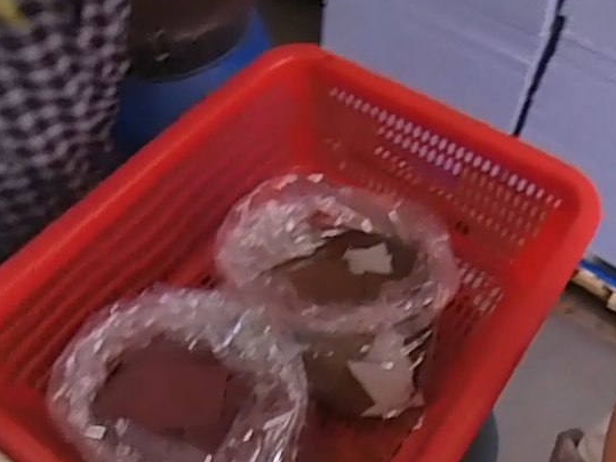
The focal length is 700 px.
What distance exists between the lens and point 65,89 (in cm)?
63.3

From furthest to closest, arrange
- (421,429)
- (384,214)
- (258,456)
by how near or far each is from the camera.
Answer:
(384,214) → (421,429) → (258,456)

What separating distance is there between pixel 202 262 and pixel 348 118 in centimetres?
21.1

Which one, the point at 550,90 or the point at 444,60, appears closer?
the point at 550,90

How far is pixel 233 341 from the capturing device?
0.569 meters

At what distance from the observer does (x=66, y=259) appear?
1.955 feet

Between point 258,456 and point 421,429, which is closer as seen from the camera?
point 258,456

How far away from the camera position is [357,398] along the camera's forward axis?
59.6cm

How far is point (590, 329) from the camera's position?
1197mm

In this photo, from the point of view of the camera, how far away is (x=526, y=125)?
113.5 cm

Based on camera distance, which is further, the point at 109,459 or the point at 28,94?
the point at 28,94

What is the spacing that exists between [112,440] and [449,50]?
899 mm

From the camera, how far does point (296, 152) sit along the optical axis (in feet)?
2.470

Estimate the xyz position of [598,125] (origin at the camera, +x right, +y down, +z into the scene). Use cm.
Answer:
(46.4, -17.0, 108.5)

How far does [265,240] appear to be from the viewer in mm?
647

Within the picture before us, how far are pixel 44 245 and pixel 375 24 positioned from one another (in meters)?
0.807

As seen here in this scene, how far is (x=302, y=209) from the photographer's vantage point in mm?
654

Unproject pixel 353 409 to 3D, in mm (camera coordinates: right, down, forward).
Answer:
(40, 155, 594)

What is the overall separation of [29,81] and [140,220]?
0.140 m

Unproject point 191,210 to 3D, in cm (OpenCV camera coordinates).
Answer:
(-11.3, -1.9, 70.9)

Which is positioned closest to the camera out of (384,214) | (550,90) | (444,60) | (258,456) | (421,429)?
(258,456)

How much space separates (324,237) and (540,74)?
592mm

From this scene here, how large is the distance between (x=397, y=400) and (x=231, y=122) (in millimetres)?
315
